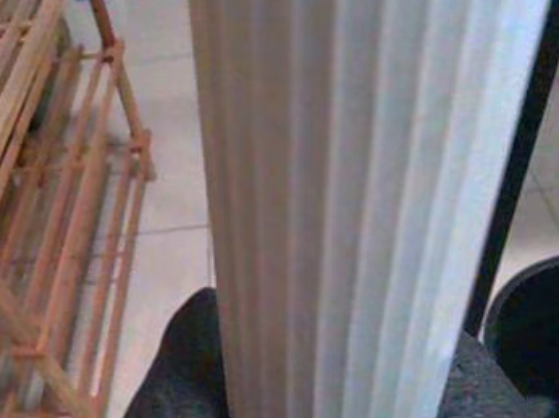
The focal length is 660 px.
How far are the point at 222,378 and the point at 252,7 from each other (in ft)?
0.125

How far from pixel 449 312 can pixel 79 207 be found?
0.746 meters

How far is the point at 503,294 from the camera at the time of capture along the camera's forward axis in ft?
2.043

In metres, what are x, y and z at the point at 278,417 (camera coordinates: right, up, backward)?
(0.000, -0.019, -0.058)

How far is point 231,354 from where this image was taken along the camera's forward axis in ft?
0.194

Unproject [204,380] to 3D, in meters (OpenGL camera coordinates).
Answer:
(-0.008, -0.018, -0.068)

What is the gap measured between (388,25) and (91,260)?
1036 mm

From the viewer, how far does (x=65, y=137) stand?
1.105 metres

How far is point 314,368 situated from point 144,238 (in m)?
1.038

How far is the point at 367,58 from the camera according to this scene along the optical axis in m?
0.049

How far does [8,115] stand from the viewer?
0.585 meters

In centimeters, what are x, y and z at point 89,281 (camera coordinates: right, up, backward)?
(-29.4, -11.2, -100.6)

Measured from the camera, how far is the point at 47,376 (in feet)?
2.189

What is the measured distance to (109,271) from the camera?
0.997 metres

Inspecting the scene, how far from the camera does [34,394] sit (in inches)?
34.15

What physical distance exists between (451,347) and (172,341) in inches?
1.33

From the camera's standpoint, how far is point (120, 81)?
1028 millimetres
